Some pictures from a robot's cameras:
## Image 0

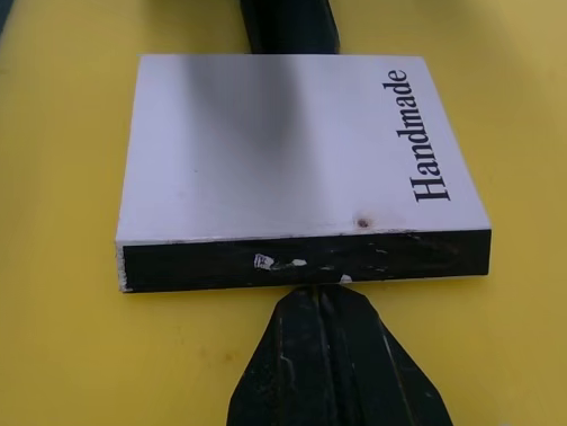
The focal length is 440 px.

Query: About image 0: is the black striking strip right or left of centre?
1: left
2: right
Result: 2
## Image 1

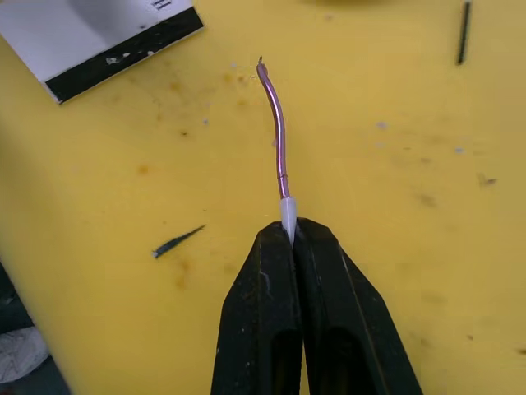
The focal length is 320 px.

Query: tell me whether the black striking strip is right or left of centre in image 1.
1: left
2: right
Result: 1
